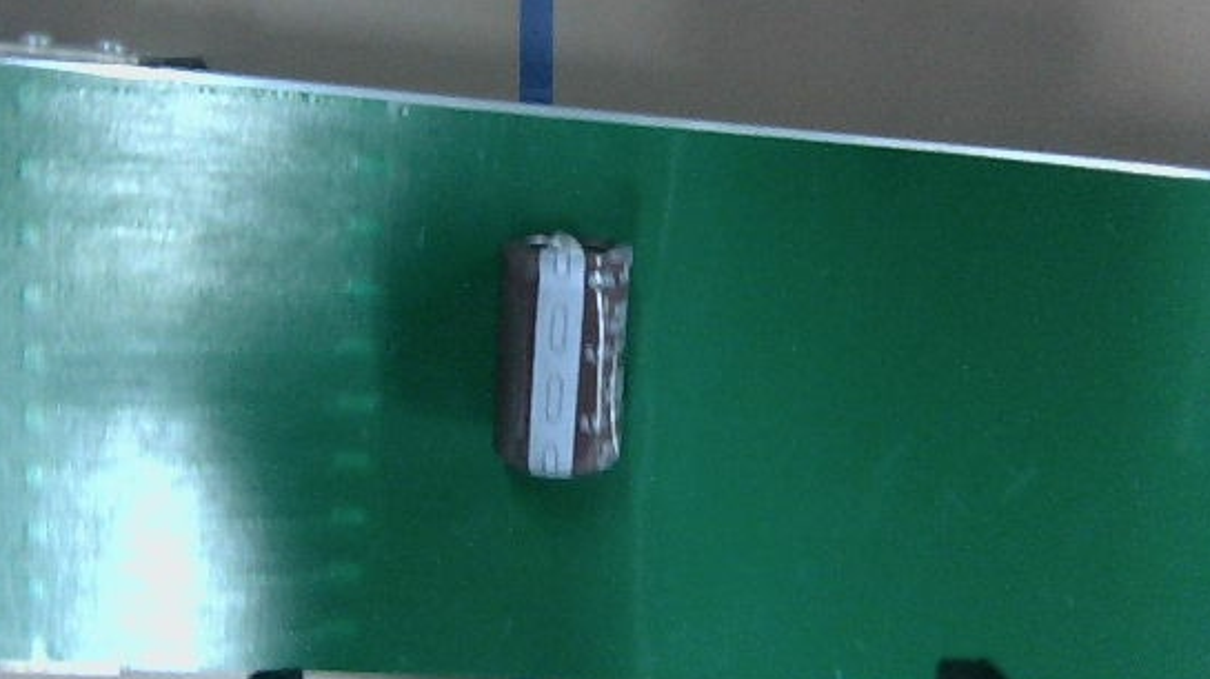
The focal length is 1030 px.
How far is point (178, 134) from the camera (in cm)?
22.6
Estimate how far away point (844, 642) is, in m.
0.27
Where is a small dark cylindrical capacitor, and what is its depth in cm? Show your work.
Location: (562, 282)
Edges: (555, 476), (569, 235)
Span in pixels = √((569 - 555)² + (476 - 235)²) = 241 px
Physical span ≈ 5.5 cm
Depth = focal length · physical span / span in pixels = 1030 · 5.5 / 241 = 23.5 cm
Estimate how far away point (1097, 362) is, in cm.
26.1
